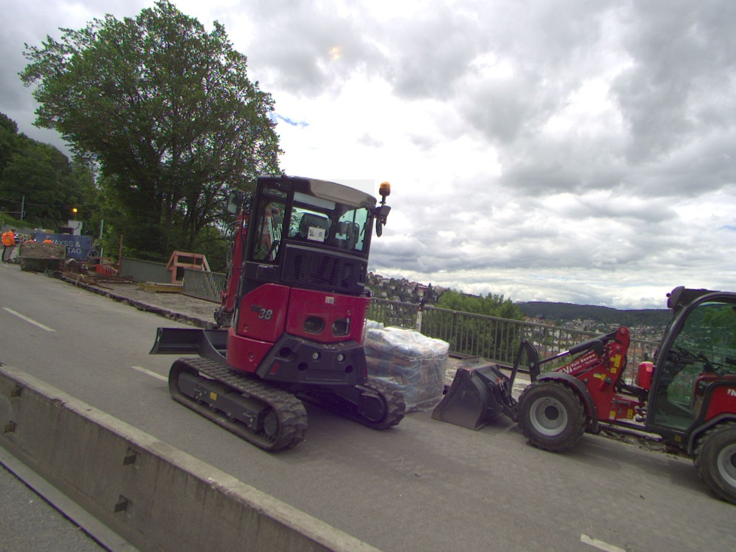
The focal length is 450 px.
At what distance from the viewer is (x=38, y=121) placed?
2325 cm

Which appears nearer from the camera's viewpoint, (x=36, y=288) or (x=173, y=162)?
(x=36, y=288)

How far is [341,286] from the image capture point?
15.0ft

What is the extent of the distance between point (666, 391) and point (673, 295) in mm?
1051

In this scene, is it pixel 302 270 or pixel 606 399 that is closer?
pixel 302 270

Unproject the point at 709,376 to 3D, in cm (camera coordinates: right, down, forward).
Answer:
(389, 110, 490)

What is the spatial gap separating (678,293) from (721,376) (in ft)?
2.91

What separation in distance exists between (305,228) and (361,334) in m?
1.24

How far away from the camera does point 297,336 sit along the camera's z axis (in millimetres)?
4408

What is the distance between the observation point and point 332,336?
4.56 metres

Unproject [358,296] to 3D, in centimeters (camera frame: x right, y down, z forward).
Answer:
(-10, 21, 489)

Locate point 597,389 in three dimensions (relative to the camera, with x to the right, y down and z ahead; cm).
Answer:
(273, 130, 519)

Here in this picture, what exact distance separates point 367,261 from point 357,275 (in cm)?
19

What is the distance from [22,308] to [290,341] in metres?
9.42

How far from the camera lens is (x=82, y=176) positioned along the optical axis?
94.6ft

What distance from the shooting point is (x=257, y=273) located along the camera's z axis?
15.2 ft

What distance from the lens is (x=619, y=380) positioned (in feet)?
16.7

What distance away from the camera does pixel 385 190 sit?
4.93 m

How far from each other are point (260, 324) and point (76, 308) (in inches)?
385

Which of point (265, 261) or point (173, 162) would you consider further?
point (173, 162)

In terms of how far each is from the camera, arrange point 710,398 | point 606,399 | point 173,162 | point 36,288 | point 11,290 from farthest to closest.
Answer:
point 173,162 → point 36,288 → point 11,290 → point 606,399 → point 710,398

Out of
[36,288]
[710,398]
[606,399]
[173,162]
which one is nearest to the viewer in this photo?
[710,398]

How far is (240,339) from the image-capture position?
15.1ft
